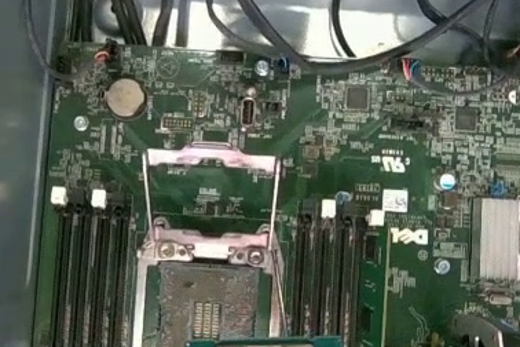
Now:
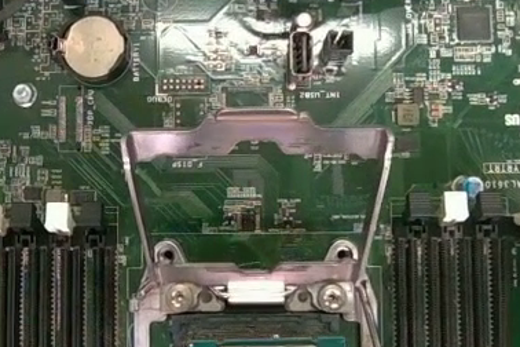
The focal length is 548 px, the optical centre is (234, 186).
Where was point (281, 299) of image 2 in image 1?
[226, 256]
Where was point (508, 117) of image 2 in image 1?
[373, 157]
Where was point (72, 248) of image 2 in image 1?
[104, 217]
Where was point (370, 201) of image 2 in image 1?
[285, 202]
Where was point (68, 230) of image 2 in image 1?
[103, 206]
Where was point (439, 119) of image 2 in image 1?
[331, 155]
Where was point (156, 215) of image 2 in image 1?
[156, 201]
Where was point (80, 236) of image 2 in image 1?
[110, 210]
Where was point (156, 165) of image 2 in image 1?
[157, 172]
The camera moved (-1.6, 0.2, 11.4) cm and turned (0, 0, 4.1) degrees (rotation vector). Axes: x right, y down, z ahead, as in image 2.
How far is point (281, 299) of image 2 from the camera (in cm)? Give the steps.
In image 1: (226, 256)
Lens distortion: small
Corrected for the turn = (226, 256) rotated by (0, 0, -4.1) degrees = (231, 256)
Disparity in x = 231 - 281 = -50 px
Pixels from centre = 231 - 234 = -3 px
Depth = (focal length * move right - pixels from centre * move ahead) / disparity = (548 * (-1.6) - (-3) * 11.4) / (-50) = (-876.8 - (-34.2)) / (-50) = -842.6 / (-50) = 16.9 cm
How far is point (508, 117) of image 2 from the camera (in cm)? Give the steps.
In image 1: (373, 157)
Lens distortion: small
Corrected for the turn = (373, 157) rotated by (0, 0, -4.1) degrees = (371, 147)
Disparity in x = 371 - 508 = -137 px
Pixels from centre = 371 - 234 = 137 px
Depth = (focal length * move right - pixels from centre * move ahead) / disparity = (548 * (-1.6) - 137 * 11.4) / (-137) = (-876.8 - 1561.8) / (-137) = -2438.6 / (-137) = 17.8 cm
